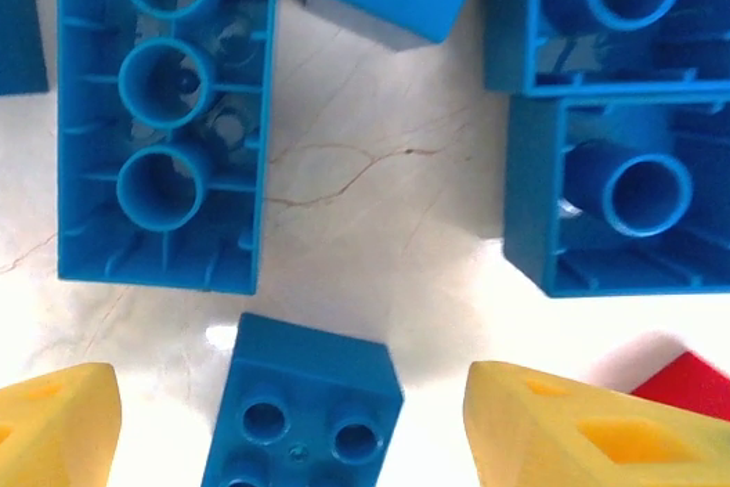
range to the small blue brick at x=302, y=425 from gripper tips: 0.8 centimeters
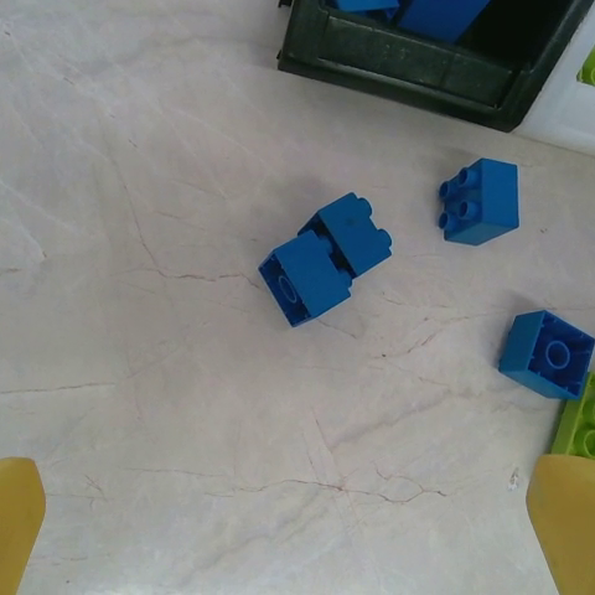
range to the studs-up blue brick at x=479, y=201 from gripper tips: 17.5 centimeters
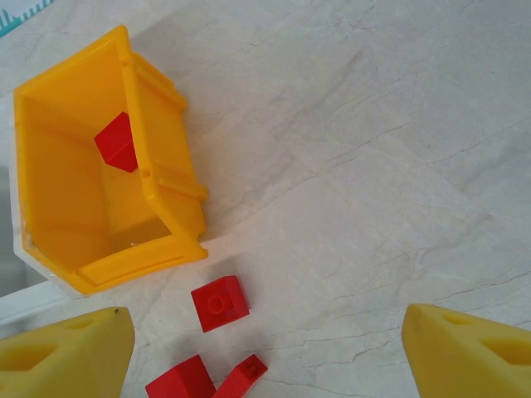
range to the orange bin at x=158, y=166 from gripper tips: 15.7 centimeters
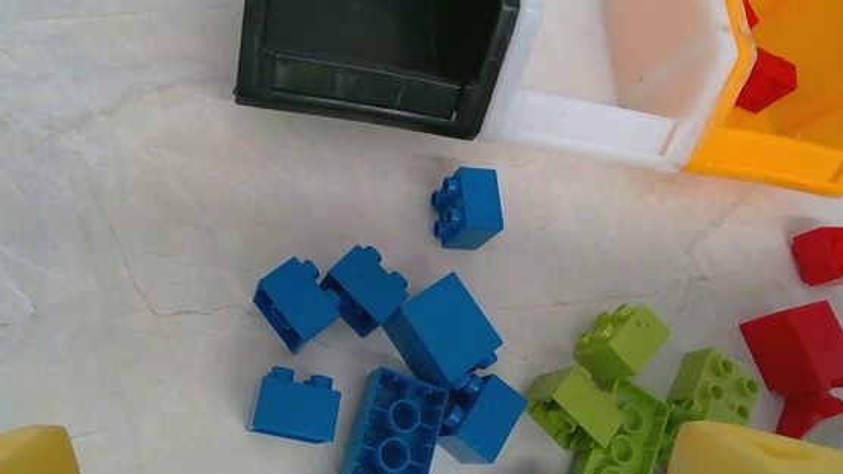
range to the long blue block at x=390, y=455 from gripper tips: 15.9 centimeters
